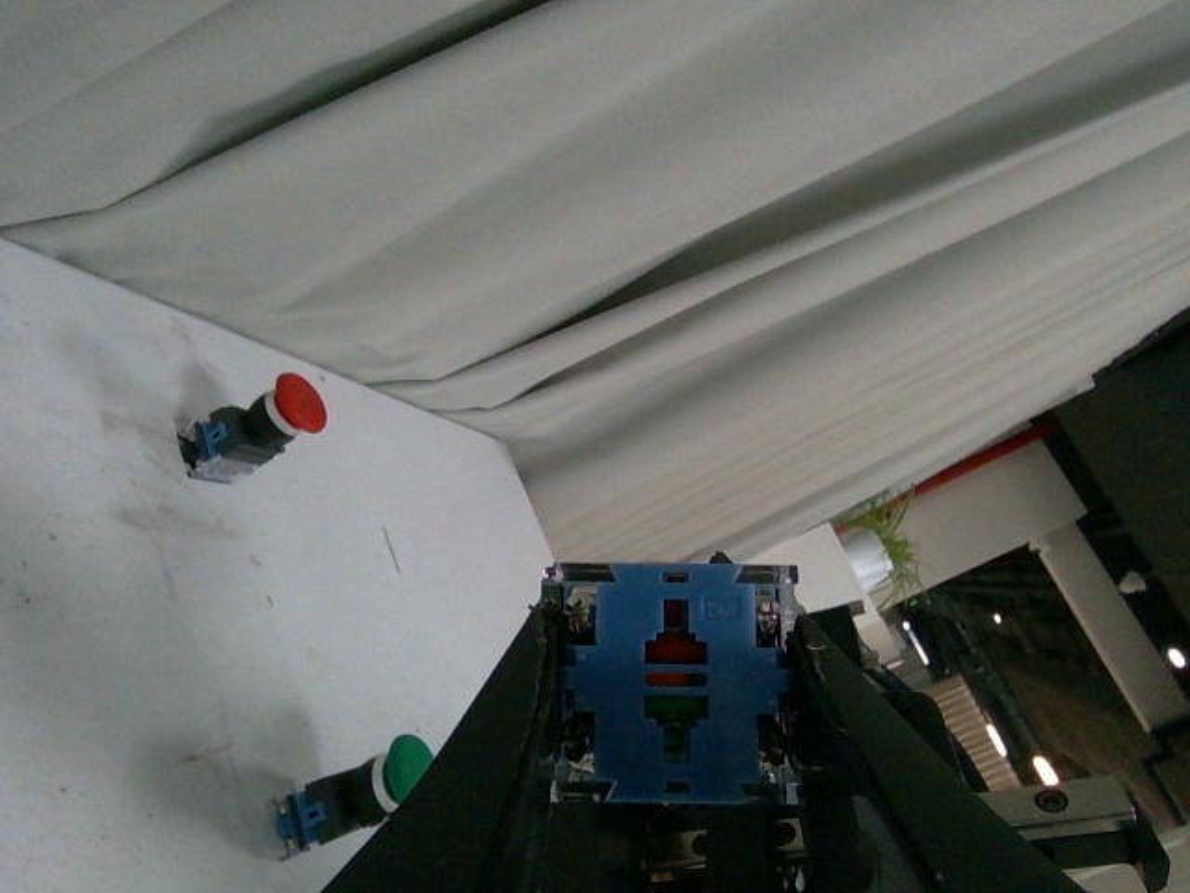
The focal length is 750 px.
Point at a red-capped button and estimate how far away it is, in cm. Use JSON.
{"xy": [263, 425], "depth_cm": 42.0}
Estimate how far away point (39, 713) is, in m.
0.287
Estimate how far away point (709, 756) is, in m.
0.089
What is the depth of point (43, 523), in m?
0.327
